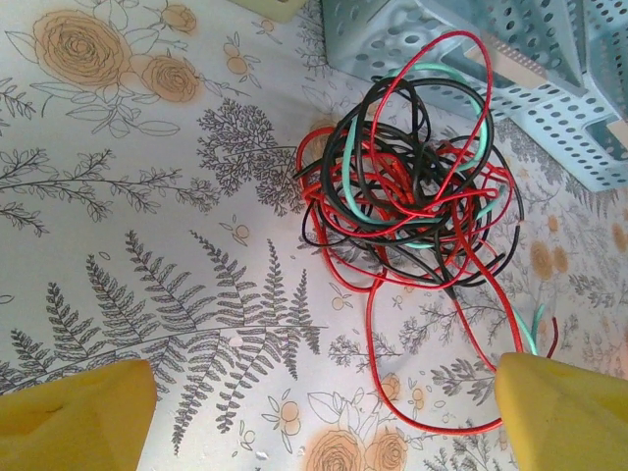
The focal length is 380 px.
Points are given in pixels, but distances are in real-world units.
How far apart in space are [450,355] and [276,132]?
201 millimetres

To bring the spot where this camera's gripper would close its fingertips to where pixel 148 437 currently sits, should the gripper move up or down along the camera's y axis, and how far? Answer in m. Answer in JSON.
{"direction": "down", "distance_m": 0.054}

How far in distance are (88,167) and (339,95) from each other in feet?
0.552

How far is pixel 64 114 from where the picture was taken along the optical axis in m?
0.172

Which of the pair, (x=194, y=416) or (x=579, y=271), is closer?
(x=194, y=416)

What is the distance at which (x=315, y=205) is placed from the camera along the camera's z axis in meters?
0.237

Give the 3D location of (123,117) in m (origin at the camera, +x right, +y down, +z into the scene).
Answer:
(-0.095, -0.058, 0.186)

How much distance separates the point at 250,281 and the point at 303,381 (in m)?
0.063

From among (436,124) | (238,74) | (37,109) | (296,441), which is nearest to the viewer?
(37,109)

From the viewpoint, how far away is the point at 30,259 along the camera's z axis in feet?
0.508

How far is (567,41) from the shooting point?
31.5cm

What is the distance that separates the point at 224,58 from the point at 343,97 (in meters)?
0.088

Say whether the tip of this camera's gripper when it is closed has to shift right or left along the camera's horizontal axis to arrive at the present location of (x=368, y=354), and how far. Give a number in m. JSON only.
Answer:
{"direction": "right", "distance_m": 0.030}

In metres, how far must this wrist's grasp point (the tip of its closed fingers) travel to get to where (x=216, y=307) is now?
0.112

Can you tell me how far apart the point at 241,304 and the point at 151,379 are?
0.106 metres

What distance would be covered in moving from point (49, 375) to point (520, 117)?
434mm

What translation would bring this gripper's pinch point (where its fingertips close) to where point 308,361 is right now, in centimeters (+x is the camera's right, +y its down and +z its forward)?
(-0.7, 3.6, 12.2)

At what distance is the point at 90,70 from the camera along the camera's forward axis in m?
0.182

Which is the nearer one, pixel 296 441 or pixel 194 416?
pixel 194 416

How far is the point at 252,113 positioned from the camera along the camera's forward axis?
0.228 meters

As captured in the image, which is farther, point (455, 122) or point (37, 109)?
point (455, 122)

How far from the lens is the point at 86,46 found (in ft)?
0.602

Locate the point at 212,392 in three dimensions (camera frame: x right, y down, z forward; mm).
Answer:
(-51, 75, 184)

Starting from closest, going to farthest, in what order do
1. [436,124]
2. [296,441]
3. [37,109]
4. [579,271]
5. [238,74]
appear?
1. [37,109]
2. [296,441]
3. [238,74]
4. [436,124]
5. [579,271]

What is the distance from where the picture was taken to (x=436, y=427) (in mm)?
252

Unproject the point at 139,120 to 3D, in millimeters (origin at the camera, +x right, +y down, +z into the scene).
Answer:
(-89, -58, 190)

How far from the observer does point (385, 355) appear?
0.246 metres
